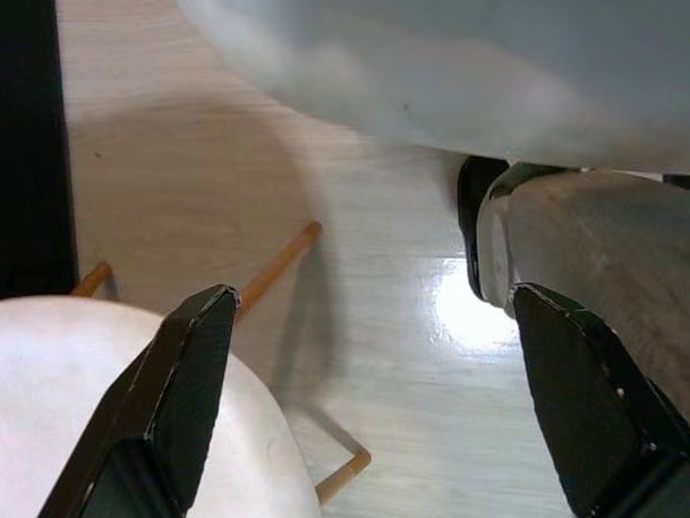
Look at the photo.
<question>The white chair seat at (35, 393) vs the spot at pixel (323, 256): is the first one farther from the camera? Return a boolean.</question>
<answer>False</answer>
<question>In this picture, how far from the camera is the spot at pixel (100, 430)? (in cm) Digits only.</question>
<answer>7</answer>
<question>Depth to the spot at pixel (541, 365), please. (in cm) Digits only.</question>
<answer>10</answer>
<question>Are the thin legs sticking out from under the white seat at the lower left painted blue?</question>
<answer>No, they are a tan or orange-brown colour, like wood.</answer>
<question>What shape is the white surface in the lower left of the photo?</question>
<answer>It has a rounded, curved edge, like part of a circle.</answer>
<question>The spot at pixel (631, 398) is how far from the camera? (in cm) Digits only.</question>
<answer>7</answer>
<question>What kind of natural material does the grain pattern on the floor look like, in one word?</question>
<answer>Wood</answer>
